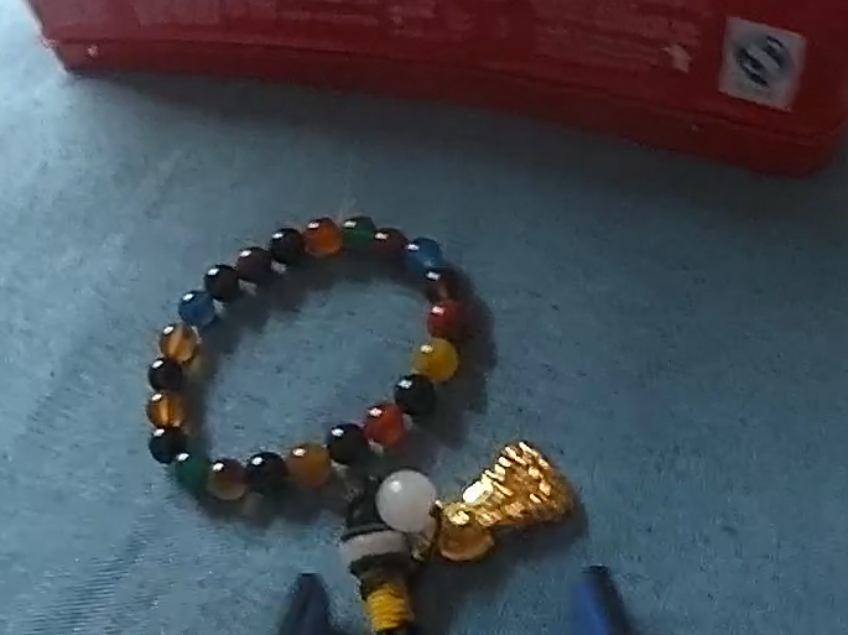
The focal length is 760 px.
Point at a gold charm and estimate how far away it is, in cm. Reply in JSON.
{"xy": [523, 489], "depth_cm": 13.1}
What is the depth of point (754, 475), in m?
0.130
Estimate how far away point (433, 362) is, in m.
0.143
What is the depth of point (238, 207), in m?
0.173
